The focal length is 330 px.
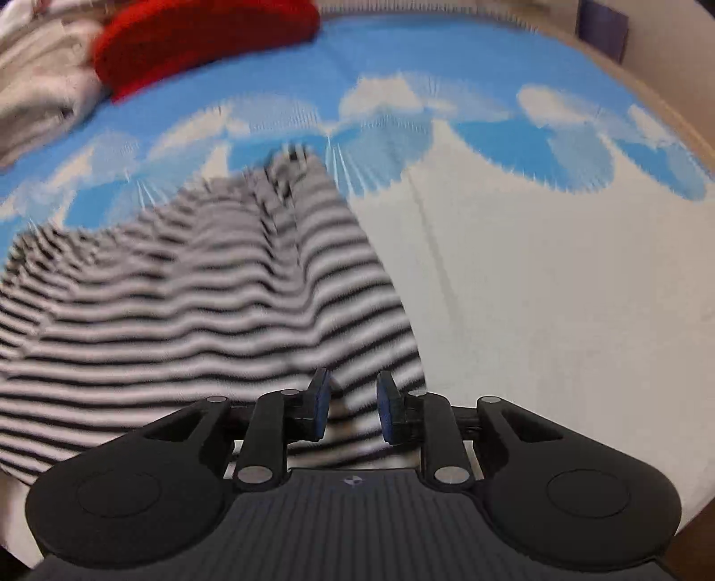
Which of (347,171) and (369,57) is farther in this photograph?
(369,57)

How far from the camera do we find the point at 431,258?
0.866ft

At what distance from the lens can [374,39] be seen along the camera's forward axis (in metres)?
0.610

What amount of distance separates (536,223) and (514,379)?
0.160 metres

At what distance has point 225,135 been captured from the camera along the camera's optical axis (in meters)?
0.409

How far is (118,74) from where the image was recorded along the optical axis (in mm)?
542

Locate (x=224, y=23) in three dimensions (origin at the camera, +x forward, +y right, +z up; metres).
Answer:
(0.523, -0.292, 0.622)

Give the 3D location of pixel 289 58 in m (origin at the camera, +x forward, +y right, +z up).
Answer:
(0.575, -0.136, 0.515)

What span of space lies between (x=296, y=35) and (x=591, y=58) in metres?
0.833

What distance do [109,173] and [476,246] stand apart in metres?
0.531

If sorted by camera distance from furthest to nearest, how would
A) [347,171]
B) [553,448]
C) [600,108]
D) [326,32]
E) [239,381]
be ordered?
[326,32], [600,108], [347,171], [239,381], [553,448]

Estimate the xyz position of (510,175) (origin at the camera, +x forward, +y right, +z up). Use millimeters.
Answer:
(319, 170, 133)

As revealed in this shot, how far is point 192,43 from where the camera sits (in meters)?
0.550

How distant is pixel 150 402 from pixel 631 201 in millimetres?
516

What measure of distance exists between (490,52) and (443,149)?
19.65 inches

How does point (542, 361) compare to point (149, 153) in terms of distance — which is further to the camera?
point (149, 153)

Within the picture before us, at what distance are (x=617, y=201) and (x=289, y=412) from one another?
0.422 metres

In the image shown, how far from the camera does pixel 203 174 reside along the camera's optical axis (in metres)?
0.361

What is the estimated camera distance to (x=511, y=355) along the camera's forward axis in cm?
21.6

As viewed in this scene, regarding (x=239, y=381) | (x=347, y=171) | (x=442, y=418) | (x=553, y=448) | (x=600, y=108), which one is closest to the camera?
(x=553, y=448)

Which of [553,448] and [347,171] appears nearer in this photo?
[553,448]

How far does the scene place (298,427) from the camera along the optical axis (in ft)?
0.287

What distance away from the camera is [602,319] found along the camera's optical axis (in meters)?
0.223
